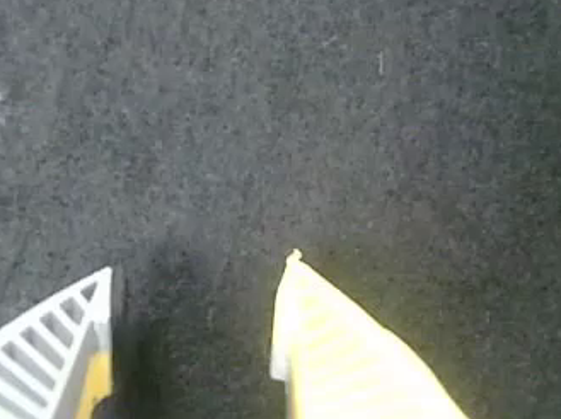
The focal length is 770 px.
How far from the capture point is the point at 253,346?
0.144 m

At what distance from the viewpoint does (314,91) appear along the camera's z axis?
162 mm

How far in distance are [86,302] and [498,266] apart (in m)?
0.083

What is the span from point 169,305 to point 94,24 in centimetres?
6.0

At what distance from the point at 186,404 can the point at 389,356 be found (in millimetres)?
49

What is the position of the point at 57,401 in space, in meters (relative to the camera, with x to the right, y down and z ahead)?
(-0.028, 0.024, 0.096)

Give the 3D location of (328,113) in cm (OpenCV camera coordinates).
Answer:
(1.0, -2.0, 16.1)

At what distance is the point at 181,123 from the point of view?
5.99 inches

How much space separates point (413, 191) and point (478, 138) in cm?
1.8

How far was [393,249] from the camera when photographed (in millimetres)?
150

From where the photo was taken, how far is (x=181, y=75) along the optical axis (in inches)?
6.07

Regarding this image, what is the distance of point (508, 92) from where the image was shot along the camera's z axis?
16.7 centimetres

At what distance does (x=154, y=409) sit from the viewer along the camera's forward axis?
141mm

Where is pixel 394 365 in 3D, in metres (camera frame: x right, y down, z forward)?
(0.014, 0.020, 0.105)

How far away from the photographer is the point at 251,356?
0.144 metres

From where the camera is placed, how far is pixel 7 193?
0.147 metres

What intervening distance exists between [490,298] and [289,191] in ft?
0.137

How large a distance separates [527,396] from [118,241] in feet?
0.257
